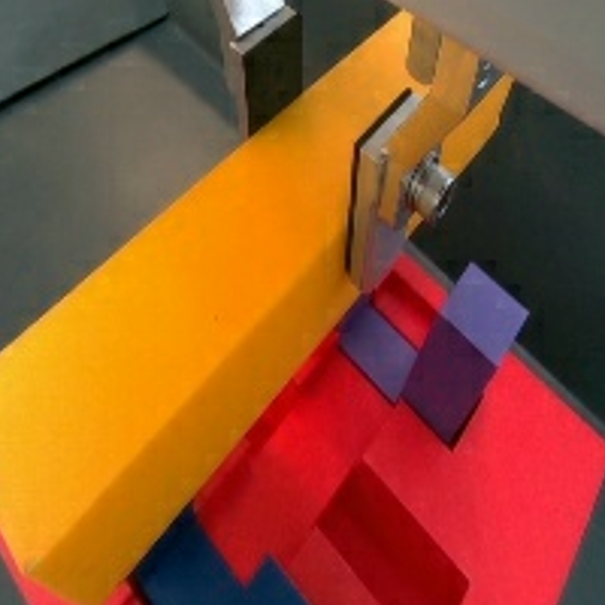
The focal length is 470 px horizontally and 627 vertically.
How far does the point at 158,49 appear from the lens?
437mm

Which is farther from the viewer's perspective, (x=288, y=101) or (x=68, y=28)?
(x=68, y=28)

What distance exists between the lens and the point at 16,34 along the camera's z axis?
0.378 m

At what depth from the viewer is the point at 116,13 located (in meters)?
0.425

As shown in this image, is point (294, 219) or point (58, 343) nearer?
point (58, 343)

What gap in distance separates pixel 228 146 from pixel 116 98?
4.09 inches

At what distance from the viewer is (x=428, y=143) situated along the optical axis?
105 millimetres

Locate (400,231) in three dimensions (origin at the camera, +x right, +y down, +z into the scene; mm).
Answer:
(27, -14, 129)

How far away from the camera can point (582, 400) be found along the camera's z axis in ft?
1.056

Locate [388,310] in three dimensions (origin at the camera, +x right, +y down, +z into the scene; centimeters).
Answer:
(5.1, 0.3, 28.2)

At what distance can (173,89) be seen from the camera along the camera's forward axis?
415 millimetres

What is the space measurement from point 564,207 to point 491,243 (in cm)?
5.0

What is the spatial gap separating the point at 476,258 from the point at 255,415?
24.9 cm

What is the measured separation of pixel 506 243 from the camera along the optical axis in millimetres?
316

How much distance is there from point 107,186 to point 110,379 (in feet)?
0.950

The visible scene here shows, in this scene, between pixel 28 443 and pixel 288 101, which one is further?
pixel 288 101

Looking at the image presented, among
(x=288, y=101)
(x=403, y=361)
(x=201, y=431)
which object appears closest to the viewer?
(x=201, y=431)

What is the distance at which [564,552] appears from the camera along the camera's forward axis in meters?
0.217

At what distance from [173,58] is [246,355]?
0.383 metres

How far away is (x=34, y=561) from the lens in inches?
3.21

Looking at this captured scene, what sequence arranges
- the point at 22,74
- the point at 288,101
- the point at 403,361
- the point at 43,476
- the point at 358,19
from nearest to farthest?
the point at 43,476 → the point at 288,101 → the point at 403,361 → the point at 358,19 → the point at 22,74

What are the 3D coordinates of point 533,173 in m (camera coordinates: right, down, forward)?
(0.140, -0.058, 0.287)

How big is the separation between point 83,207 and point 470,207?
276 millimetres
